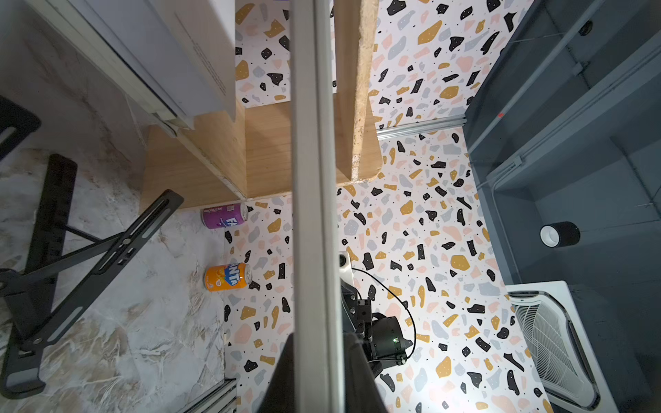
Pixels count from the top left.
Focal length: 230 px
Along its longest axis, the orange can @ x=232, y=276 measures 4.7 inches.
